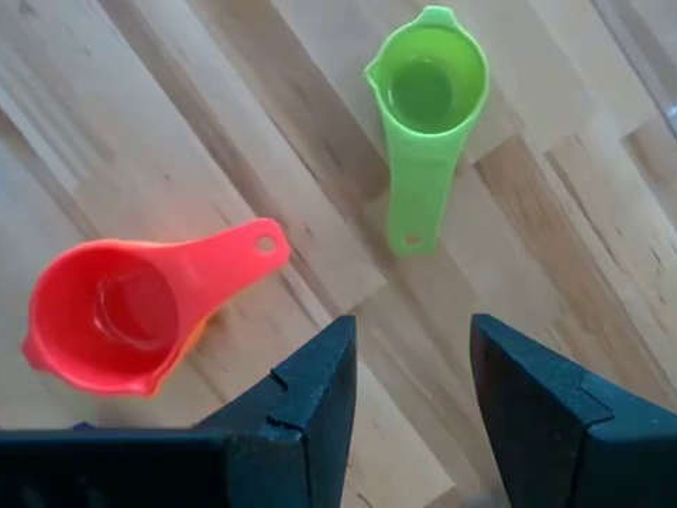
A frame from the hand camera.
Guess how far the spot at pixel [177, 177] is from the lens. Measure in cm.
The spot at pixel [177, 177] sits about 30.1 centimeters away.

What depth would a depth sensor at the camera report for the green cup at [425, 93]? Measure in cm.
It's 28.0 centimeters away.

The spot at pixel [509, 321] — depth? Measure in cm.
Looks like 30.0 centimeters.

At what distance from the camera does the red cup at [114, 313] appear? Measure in cm.
Close to 29.6 centimeters.

What depth would a depth sensor at the camera report for the spot at pixel [31, 264]? Measure in cm.
It's 31.0 centimeters away.

Find the distance between the spot at pixel [263, 50] and the camera. Measure in cm.
That's 29.2 centimeters.

